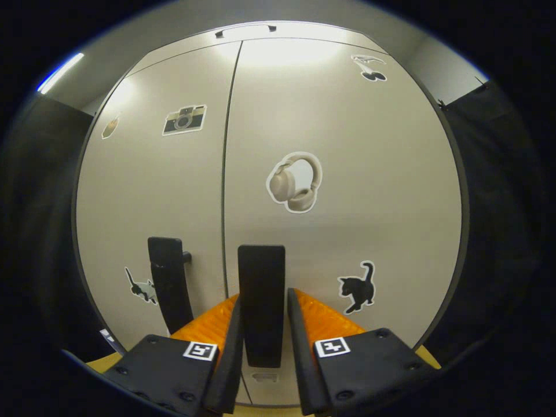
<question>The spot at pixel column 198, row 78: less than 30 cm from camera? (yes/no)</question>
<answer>Yes.</answer>
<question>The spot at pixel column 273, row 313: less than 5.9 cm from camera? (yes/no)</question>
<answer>No.</answer>
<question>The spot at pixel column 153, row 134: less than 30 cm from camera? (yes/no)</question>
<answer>Yes.</answer>
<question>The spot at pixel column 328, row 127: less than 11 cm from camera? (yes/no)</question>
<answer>No.</answer>
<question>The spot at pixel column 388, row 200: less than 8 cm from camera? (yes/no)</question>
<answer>No.</answer>
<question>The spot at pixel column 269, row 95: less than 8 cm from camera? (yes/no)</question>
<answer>No.</answer>
